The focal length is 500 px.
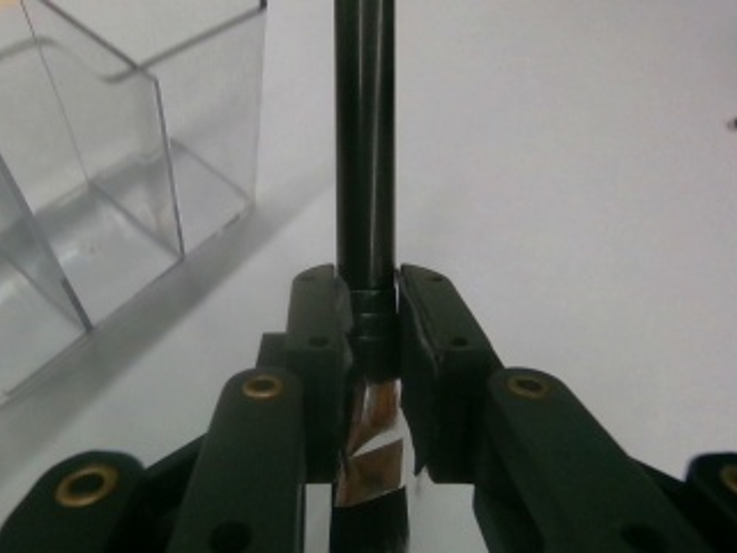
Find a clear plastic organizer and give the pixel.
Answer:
[40, 173]

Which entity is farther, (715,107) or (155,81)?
(715,107)

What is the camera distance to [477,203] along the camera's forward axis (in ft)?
0.77

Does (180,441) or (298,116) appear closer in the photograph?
(180,441)

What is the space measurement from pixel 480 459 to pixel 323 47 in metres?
0.26

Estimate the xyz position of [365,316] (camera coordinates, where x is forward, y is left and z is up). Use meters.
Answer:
(0.090, 0.001, -0.007)

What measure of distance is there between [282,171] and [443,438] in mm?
167

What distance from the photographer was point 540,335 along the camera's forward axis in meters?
0.20

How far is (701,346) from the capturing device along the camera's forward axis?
217 millimetres

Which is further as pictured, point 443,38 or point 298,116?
point 443,38

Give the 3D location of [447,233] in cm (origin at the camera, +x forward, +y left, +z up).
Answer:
(22.1, -3.4, 1.8)

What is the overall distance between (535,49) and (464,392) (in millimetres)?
307

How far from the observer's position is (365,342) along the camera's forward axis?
90mm

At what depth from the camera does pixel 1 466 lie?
134mm

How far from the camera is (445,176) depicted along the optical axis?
24.1 cm

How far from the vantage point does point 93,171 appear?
117 millimetres

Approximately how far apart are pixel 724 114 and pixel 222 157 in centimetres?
31.3

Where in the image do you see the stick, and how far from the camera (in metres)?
[365,148], 0.081 metres

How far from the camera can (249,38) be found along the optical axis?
13.9 centimetres
